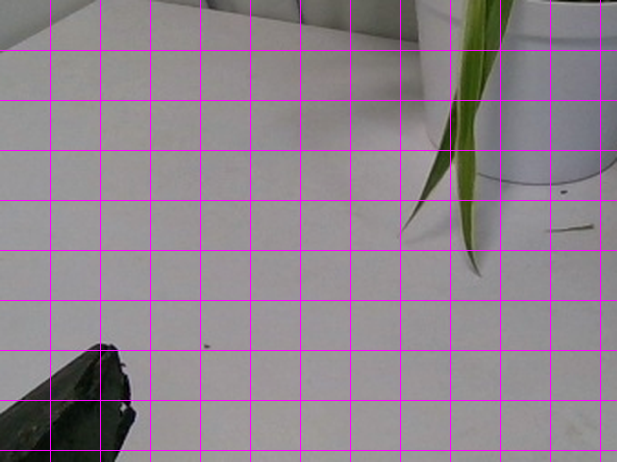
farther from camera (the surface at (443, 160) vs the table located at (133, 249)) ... The table located at (133, 249).
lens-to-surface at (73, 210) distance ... 0.490 metres.
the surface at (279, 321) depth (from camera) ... 0.391 metres.
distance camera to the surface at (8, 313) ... 0.415 metres.
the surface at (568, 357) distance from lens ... 0.357 metres.
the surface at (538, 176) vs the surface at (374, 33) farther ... The surface at (374, 33).
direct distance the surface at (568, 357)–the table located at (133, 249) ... 0.260 metres.
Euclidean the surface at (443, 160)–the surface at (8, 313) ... 0.255 metres.
